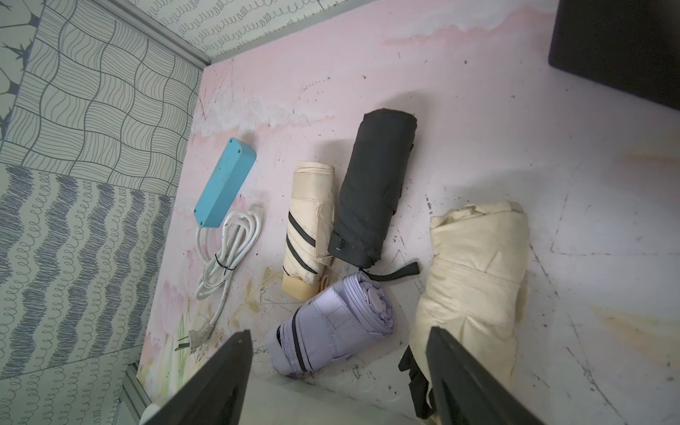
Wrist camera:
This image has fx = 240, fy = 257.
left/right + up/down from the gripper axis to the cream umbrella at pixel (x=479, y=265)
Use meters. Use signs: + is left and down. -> [-0.099, 0.020]
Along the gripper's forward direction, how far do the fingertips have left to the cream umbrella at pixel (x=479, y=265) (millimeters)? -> 71
